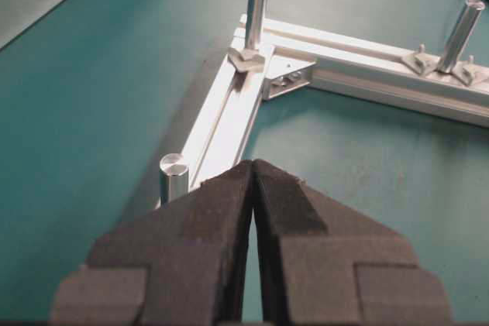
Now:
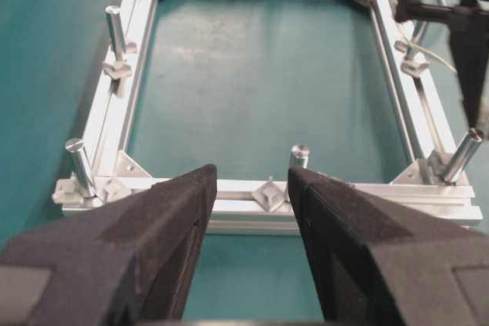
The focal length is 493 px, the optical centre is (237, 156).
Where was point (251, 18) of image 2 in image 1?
[414, 163]
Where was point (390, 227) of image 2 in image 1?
on the gripper
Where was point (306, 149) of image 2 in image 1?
out of view
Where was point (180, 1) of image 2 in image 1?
[299, 108]
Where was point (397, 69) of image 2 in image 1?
out of view
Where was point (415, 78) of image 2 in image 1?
out of view
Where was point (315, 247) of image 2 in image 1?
on the gripper
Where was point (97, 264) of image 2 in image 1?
on the gripper
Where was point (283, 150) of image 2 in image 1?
out of view
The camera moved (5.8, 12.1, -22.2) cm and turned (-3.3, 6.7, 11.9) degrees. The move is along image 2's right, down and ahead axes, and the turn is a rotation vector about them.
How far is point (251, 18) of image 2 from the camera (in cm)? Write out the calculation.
Same point in image 1: (414, 163)
Lens distortion: small
Without the rotation = (414, 163) rotated by (3.3, -6.7, -11.9) degrees = (347, 105)
Parallax in x = 347 - 251 = 96 px
Pixels from centre = 347 - 237 = 110 px
Depth = (focal length · move right - pixels from centre · move ahead) / parallax = (493 · 5.8 - 110 · (-22.2)) / 96 = (2859.4 - (-2442)) / 96 = 5301.4 / 96 = 55.2 cm
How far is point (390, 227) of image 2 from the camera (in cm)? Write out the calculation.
Same point in image 1: it moves with the camera, so can't triangulate
Depth by eye ≈ 8.6 cm
